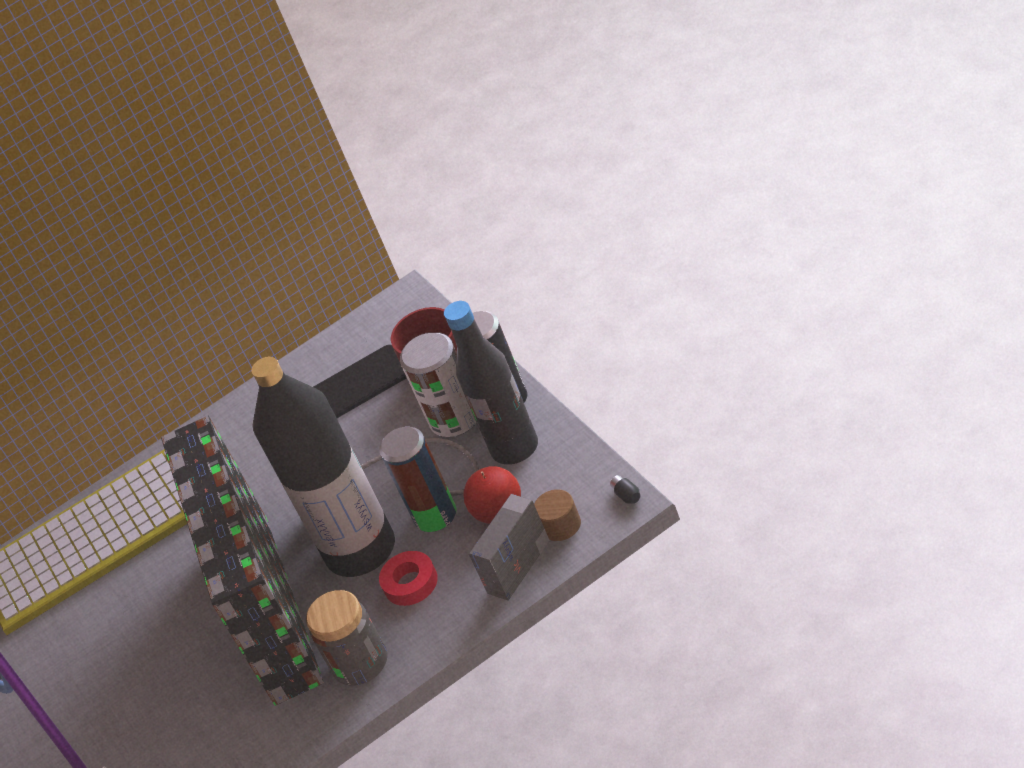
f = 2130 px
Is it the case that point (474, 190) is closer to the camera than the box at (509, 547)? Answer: no
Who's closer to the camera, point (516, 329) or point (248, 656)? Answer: point (248, 656)
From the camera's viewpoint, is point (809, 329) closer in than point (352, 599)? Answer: no
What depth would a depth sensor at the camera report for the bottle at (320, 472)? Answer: 235 cm
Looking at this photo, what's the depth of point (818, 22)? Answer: 404 cm
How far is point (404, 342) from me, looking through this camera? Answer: 265 cm
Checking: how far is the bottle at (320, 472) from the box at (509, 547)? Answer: 22 cm
